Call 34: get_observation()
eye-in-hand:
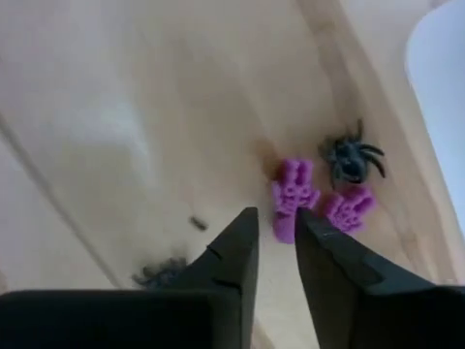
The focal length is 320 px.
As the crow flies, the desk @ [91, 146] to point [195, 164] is 0.039 m.
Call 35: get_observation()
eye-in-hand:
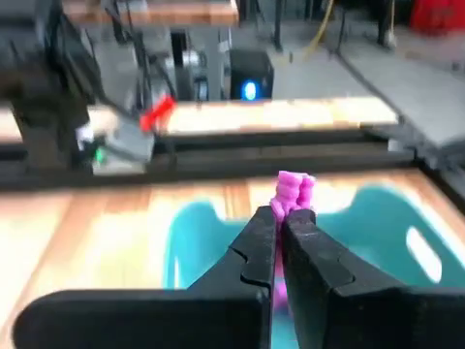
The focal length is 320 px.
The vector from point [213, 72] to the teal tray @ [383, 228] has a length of 1.290 m.
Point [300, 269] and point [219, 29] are 1.269 m apart.
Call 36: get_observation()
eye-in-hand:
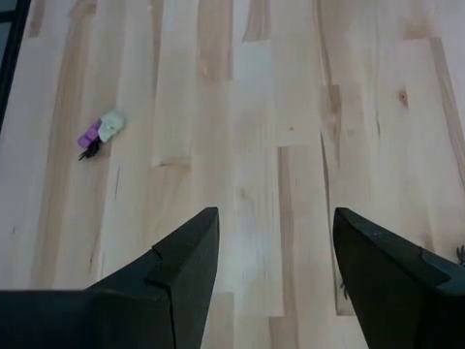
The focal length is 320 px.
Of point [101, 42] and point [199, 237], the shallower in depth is point [199, 237].
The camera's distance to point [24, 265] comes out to 0.324 m.
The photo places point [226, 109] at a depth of 0.330 m.
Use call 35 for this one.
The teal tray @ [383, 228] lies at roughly 0.212 m from the camera.
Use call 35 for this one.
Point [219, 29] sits 1.205 m from the camera.
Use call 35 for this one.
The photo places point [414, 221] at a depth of 0.190 m.
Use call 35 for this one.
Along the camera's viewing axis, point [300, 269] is 0.078 m out.
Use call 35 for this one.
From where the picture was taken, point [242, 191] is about 0.300 m away.
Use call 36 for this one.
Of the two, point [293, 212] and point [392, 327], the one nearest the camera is point [392, 327].
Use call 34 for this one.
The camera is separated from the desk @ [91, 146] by 0.122 m.
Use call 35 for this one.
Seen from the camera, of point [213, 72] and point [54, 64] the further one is point [213, 72].
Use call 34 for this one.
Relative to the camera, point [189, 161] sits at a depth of 0.127 m.
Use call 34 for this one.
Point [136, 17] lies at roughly 0.115 m from the camera.
